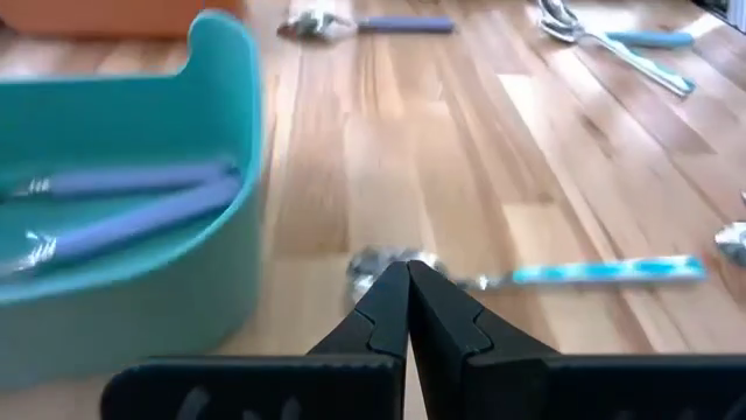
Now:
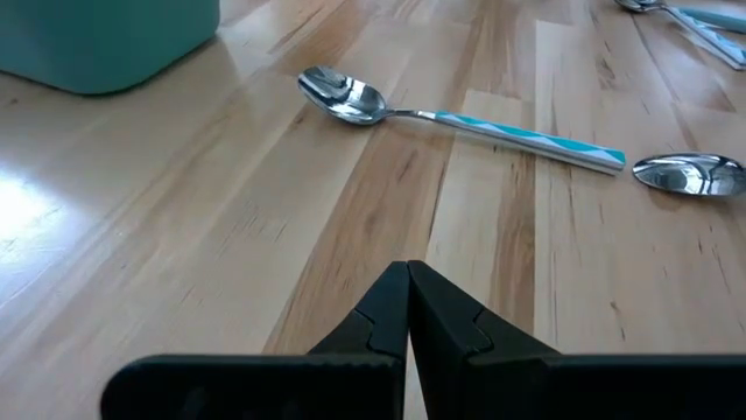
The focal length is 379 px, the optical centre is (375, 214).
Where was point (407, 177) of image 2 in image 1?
hidden
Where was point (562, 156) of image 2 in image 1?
[646, 280]
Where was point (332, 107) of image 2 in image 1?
hidden
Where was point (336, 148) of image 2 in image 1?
hidden
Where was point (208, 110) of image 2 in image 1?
hidden
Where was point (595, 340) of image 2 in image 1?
out of view
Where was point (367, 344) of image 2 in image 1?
on the gripper
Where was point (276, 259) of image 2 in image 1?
out of view
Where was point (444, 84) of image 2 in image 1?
[477, 208]
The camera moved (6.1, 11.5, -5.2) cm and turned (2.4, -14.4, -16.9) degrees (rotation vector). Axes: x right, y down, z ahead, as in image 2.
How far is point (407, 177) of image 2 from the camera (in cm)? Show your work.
In image 1: hidden, so can't triangulate
Estimated depth ≈ 18.4 cm
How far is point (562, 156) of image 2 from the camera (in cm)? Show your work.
In image 1: (646, 280)
Lens distortion: small
Without the rotation = (646, 280) rotated by (-2.4, 14.4, 16.9) degrees = (784, 429)
Parallax in y = 429 − 156 = 273 px
Pixels from centre = 429 − 214 = 215 px
Depth = (focal length × move down − pixels from centre × move ahead) ÷ parallax = (379 × 11.5 − 215 × (-5.2)) ÷ 273 = (4358.5 − (-1118)) ÷ 273 = 5476.5 ÷ 273 = 20.1 cm
